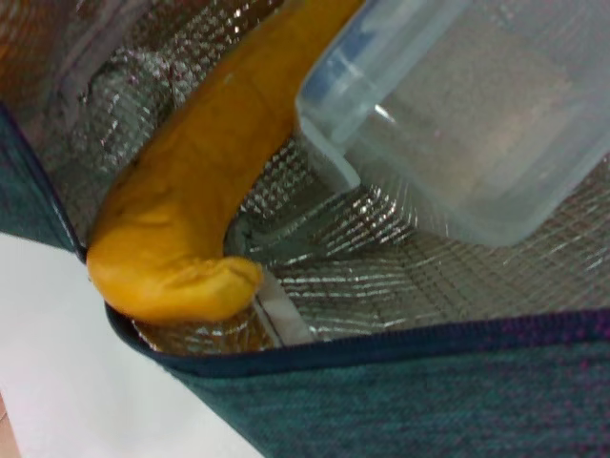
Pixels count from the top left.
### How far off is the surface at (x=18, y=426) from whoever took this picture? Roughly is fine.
280 millimetres

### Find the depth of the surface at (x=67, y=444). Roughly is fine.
271 millimetres

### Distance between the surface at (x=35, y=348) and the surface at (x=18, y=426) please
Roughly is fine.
37 millimetres

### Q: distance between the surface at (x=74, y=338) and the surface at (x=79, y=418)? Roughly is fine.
37 millimetres

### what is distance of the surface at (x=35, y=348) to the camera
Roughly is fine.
286 millimetres

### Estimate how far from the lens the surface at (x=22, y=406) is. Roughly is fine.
281 millimetres

